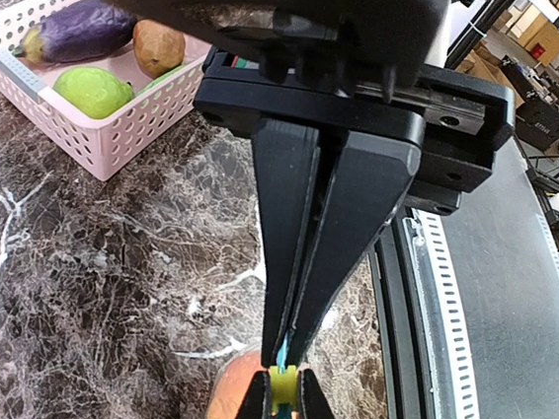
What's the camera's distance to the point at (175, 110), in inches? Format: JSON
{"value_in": 11.9}
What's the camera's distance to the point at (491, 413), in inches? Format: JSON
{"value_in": 11.0}
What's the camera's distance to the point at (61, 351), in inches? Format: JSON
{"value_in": 7.4}
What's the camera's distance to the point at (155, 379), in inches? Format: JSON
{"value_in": 8.1}
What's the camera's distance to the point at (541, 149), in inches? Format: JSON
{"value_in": 116.0}
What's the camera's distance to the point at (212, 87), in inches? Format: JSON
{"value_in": 3.9}
